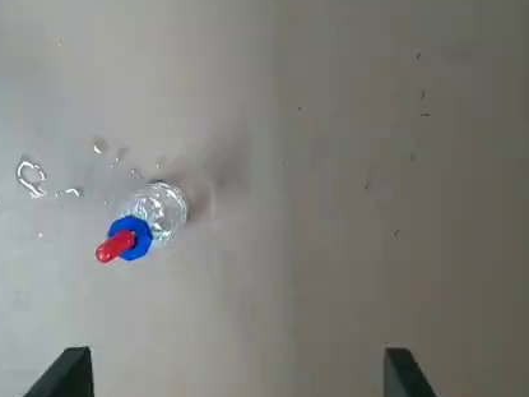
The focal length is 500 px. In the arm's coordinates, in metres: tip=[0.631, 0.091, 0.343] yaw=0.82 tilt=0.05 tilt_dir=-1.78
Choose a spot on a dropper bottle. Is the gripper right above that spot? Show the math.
Dropper bottle: at (142, 225)
Spot straight below the gripper: (277, 187)
Gap right in the picture ≈ -0.105 m
Gap up in the picture ≈ -0.015 m
Picture right, in the arm's axes = (cos(yaw), sin(yaw)) = (cos(0.82), sin(0.82)) = (0.682, 0.731)
Picture up, in the arm's axes = (-sin(yaw), cos(yaw)) = (-0.731, 0.682)
Move = gap right × picture right + gap up × picture up = -0.105 × (0.682, 0.731) + (-0.015) × (-0.731, 0.682) = (-0.061, -0.087) m
Goal = tip + move = (0.631, 0.091) + (-0.061, -0.087) = (0.570, 0.004) m
Distance to move = √((-0.061)² + (-0.087)²) = 0.106 m
Lined up (within 0.02 m)? 0.106 ≥ 0.02, so no
